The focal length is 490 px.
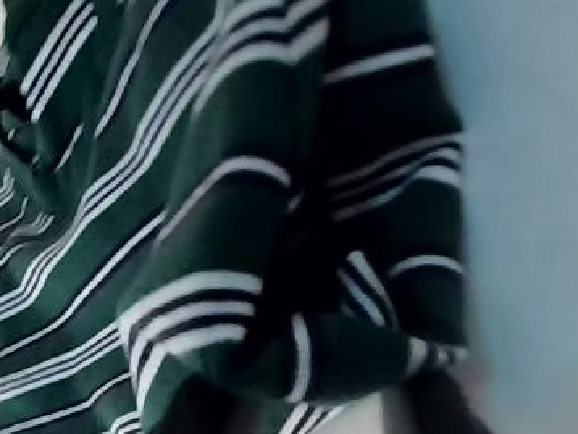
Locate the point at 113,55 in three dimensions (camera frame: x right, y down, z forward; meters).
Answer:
(-0.058, -0.052, 0.179)

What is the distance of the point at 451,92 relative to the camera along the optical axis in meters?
0.097

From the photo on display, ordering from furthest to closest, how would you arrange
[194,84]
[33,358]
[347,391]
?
[33,358]
[194,84]
[347,391]

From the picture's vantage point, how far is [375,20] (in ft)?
0.326

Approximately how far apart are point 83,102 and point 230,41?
11.7 centimetres

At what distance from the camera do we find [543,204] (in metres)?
0.088

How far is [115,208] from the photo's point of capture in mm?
167

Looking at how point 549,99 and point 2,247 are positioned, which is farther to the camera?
point 2,247

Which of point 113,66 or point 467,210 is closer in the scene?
point 467,210

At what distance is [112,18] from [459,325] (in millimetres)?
161

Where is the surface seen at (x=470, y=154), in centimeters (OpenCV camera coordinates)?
(3.4, -1.2, 9.5)

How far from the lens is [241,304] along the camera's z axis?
0.243 feet

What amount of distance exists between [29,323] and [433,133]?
0.635ft

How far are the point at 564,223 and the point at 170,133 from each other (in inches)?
4.10

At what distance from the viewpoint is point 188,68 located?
5.68 inches

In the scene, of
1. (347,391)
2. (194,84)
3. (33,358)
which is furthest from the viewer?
(33,358)

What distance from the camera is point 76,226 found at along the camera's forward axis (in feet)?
0.617

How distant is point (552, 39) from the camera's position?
0.091 m

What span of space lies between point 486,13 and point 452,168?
0.030 meters

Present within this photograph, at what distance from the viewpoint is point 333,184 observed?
99mm

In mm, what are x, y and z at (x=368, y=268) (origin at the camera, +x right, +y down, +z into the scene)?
(15, 10, 92)

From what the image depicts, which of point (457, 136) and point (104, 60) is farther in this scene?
point (104, 60)
